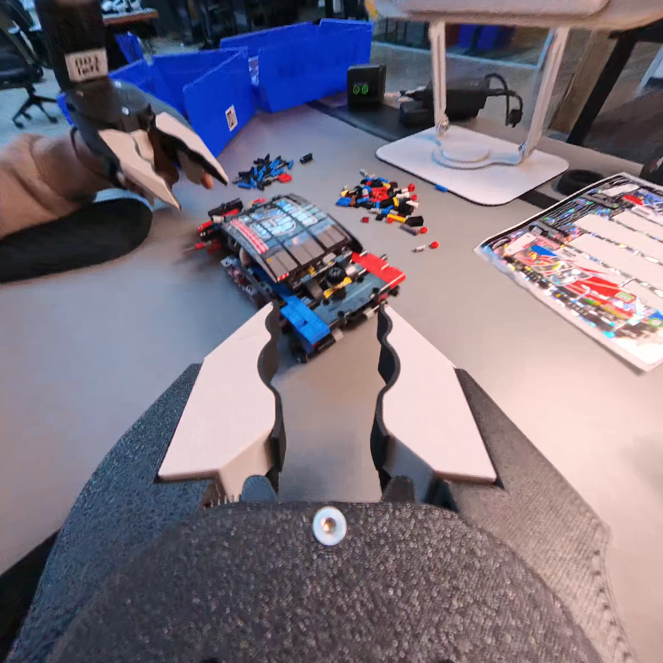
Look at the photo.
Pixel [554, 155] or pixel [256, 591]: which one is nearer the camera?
Pixel [256, 591] is closer.
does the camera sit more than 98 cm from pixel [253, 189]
No.
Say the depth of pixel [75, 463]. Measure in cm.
Maybe 18.8 cm.
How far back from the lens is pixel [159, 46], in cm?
Maybe 497.2 cm.
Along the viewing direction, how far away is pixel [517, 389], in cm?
About 19.3 cm.
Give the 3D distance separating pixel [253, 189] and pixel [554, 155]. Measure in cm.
Around 42.2 cm.
